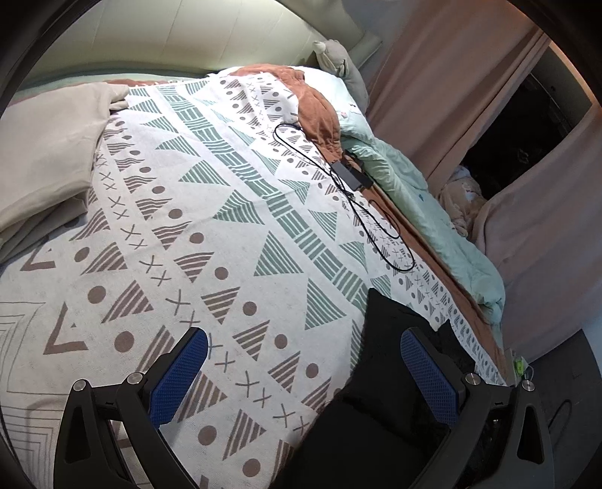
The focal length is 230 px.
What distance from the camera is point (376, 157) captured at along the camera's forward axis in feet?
2.548

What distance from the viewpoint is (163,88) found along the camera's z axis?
0.343 metres

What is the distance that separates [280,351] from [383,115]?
143.8 centimetres

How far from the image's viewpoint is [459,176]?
107.9 centimetres

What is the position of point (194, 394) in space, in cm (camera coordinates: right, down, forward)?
(-8.1, 10.0, 13.9)

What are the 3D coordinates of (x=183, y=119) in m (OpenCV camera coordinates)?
(-0.227, -0.269, 0.338)

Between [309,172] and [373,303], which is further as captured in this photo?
[309,172]

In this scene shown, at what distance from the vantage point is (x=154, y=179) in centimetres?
23.1

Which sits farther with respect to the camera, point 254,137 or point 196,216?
point 254,137

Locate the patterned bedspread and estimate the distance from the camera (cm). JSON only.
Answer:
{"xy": [211, 211], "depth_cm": 25.6}

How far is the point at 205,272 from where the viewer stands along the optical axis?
0.683ft

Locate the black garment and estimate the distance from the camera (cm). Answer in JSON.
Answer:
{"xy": [391, 380], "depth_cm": 24.8}

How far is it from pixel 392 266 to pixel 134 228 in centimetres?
46.1

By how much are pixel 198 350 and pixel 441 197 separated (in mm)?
1382

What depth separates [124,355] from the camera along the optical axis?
120 millimetres

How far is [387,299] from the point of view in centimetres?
36.1

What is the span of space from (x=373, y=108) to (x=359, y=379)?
1.465 meters

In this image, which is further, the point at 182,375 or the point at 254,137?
the point at 254,137

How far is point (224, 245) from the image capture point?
0.242 m
